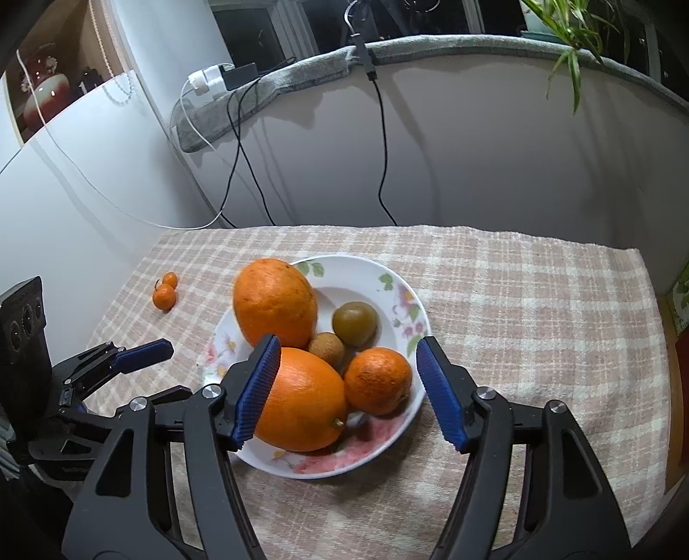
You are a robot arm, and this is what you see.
Q1. What's the straight distance from the spot at pixel (x=388, y=332) over to the spot at pixel (x=353, y=466)?
[A] 0.05 metres
[B] 0.39 metres
[C] 0.10 metres
[D] 0.19 metres
A1. [C]

Q2. Between the spot at pixel (x=266, y=320) and the spot at pixel (x=388, y=332), what's closest to the camera?
[A] the spot at pixel (x=266, y=320)
[B] the spot at pixel (x=388, y=332)
A2. [A]

Q3. Of the spot at pixel (x=383, y=387) and the spot at pixel (x=450, y=102), which one is farther from the camera?
[A] the spot at pixel (x=383, y=387)
[B] the spot at pixel (x=450, y=102)
A3. [B]

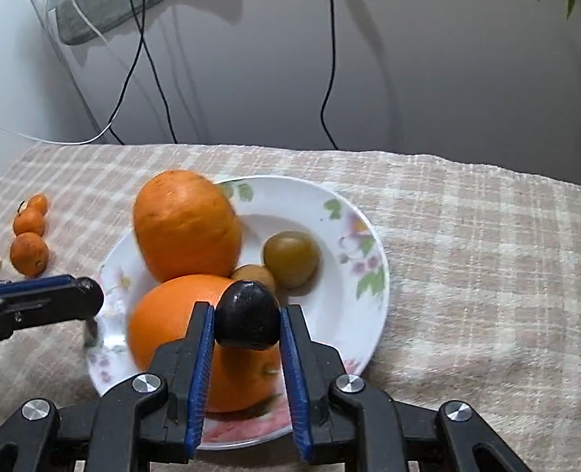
Q4. What's the straight distance from the spot at pixel (x=405, y=292) over to the spot at pixel (x=484, y=15)?
[A] 0.60 metres
[B] 0.30 metres
[C] 0.15 metres
A4. [B]

Q5. Between the spot at pixel (x=189, y=70) and the spot at pixel (x=154, y=303), what's closest to the camera?
[A] the spot at pixel (x=154, y=303)
[B] the spot at pixel (x=189, y=70)
A5. [A]

Q6. Of the spot at pixel (x=405, y=292) and the spot at pixel (x=484, y=15), which one is farther from the camera?
[A] the spot at pixel (x=405, y=292)
[B] the spot at pixel (x=484, y=15)
A6. [B]

